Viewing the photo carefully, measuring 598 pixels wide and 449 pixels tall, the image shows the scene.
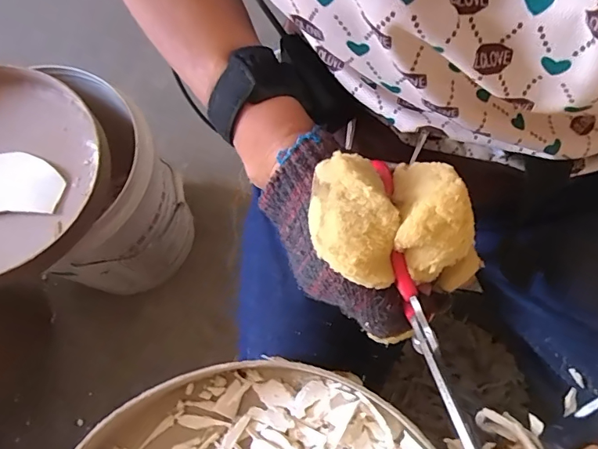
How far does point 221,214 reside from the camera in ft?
3.126

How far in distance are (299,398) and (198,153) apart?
751 mm

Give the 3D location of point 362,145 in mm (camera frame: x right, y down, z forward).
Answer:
(49, -60, 352)

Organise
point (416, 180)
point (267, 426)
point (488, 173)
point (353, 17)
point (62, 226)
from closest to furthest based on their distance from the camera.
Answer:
point (353, 17) → point (416, 180) → point (267, 426) → point (488, 173) → point (62, 226)

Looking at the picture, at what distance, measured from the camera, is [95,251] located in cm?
63.2

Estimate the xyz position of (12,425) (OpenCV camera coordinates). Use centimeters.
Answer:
(-49.6, 35.0, 80.4)

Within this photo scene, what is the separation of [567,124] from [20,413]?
0.935 meters

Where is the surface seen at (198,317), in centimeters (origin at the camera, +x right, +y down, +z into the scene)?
(-19.5, 18.2, 89.4)

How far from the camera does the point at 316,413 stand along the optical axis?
325mm

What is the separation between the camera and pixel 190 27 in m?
0.278

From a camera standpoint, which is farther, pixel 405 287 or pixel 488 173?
pixel 488 173

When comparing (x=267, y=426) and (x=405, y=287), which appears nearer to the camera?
(x=405, y=287)

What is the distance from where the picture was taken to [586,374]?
39.2cm

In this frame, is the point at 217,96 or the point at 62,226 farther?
the point at 62,226

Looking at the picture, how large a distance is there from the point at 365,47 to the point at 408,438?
0.808 feet

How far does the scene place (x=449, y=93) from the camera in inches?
8.53

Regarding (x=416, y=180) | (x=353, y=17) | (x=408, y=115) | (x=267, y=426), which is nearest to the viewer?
(x=353, y=17)

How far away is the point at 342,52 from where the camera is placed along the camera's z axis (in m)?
0.229

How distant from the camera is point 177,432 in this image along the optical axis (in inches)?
13.01

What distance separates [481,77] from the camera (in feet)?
0.636

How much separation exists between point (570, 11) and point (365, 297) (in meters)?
0.156

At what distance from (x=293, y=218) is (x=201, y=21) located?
0.127 m

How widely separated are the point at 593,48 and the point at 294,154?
6.00 inches
